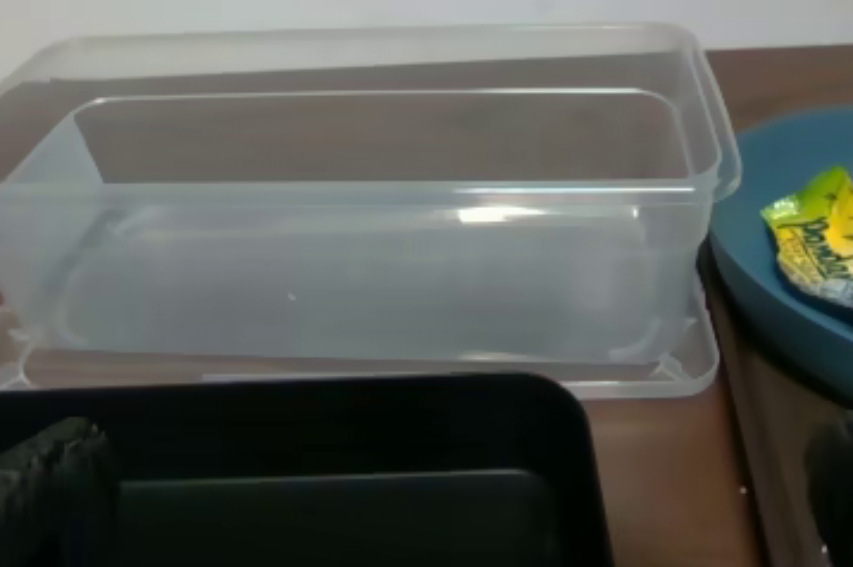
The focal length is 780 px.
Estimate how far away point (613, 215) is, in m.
0.268
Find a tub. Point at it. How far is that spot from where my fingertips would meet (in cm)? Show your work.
Where the fingertips would meet: at (449, 456), depth ≈ 9.5 cm
Tub: at (332, 206), depth ≈ 27.2 cm
Forward = object depth - fingertip depth = 27.2 - 9.5 = 17.7 cm
Right of the fingertips ≈ -4.3 cm
Down from the fingertips ≈ -2.6 cm
Total distance = √(forward² + right² + down²) = √(17.7² + (-4.3)² + (-2.6)²) = 18.4 cm
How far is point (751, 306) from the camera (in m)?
0.309
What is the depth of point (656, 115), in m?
0.370
